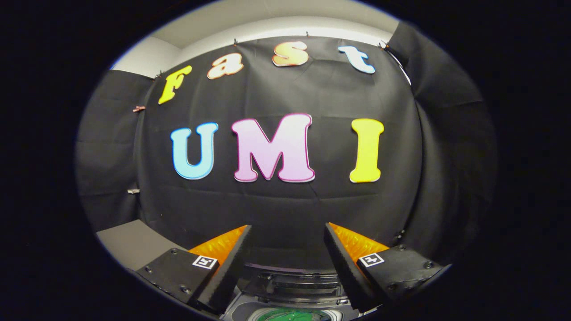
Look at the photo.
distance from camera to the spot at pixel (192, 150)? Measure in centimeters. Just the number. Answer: 61.8
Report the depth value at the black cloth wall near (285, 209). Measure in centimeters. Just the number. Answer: 59.3
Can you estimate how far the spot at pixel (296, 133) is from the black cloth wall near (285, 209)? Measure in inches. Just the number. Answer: 14.7
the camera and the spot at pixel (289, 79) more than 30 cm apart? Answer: Yes
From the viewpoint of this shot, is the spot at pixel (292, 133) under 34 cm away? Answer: No
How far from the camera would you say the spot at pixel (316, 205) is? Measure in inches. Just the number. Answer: 22.9
